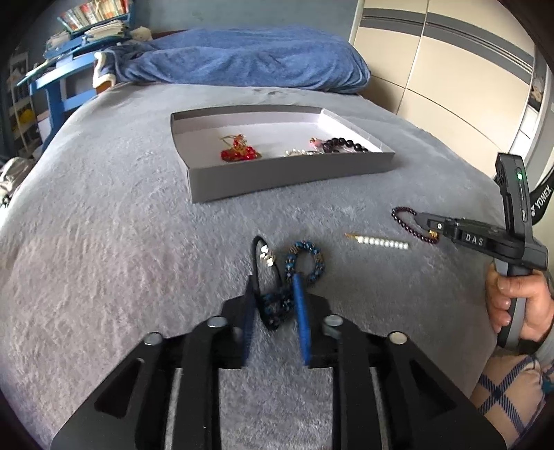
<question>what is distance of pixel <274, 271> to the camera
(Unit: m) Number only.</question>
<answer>0.144</answer>
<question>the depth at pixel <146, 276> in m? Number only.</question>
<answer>0.123</answer>
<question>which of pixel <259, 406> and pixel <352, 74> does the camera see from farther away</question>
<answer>pixel <352, 74></answer>
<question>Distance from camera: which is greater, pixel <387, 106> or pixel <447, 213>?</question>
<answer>pixel <387, 106></answer>
